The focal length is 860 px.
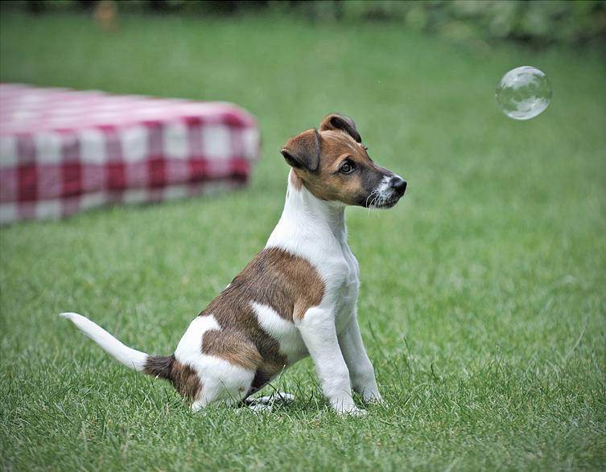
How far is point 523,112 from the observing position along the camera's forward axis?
4.30 metres

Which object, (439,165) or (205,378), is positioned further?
(439,165)

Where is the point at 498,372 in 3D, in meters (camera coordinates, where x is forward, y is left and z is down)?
(4.04, -0.92, 0.64)

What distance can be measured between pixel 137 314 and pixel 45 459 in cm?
204

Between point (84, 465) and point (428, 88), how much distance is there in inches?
435

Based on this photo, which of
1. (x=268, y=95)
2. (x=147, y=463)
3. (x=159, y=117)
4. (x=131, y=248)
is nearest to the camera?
(x=147, y=463)

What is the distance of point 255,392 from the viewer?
3695 millimetres

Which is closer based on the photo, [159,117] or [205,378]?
[205,378]

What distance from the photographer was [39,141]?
24.1ft

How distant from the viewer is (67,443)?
10.8ft

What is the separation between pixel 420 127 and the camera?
37.5 feet

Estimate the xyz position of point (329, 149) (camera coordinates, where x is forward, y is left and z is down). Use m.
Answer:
(3.47, -0.11, -0.35)

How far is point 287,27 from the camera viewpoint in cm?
1678

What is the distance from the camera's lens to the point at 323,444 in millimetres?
3176

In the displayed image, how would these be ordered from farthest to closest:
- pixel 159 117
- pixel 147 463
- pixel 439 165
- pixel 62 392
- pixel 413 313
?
pixel 439 165
pixel 159 117
pixel 413 313
pixel 62 392
pixel 147 463

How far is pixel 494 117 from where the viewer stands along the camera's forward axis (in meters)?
12.0

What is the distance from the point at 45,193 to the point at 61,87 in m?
6.50

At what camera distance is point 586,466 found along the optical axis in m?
2.92

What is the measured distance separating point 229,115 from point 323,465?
584 centimetres

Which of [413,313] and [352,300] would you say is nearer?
[352,300]

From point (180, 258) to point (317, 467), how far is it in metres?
3.63

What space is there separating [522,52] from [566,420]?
12.4m

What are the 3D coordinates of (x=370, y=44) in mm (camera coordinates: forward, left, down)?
(15445, -1215, -3441)
